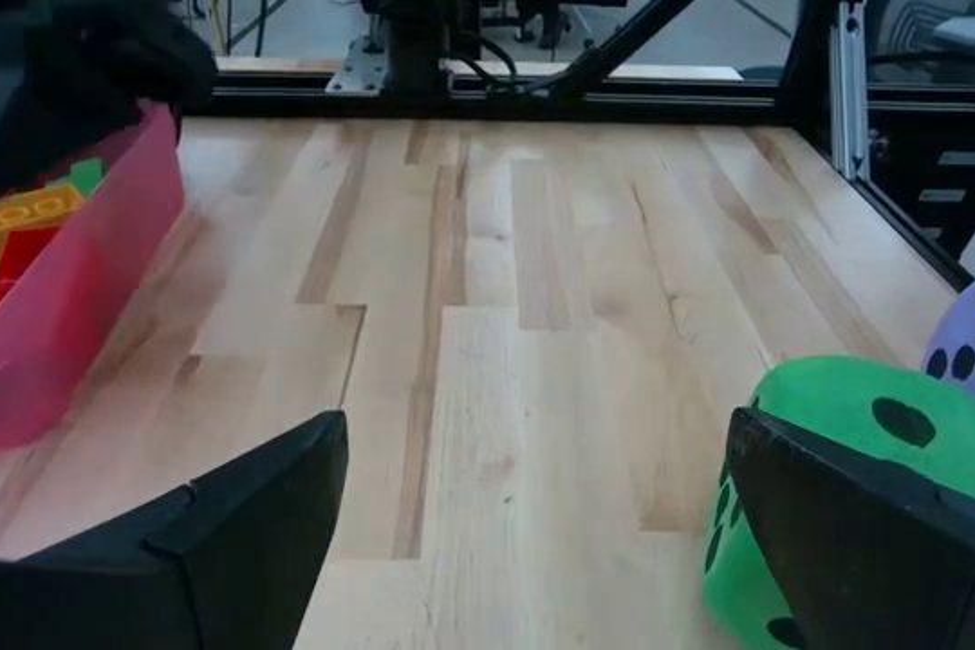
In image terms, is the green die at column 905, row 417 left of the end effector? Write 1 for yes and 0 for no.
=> 0
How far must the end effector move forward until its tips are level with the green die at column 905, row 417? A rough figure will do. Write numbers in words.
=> six centimetres
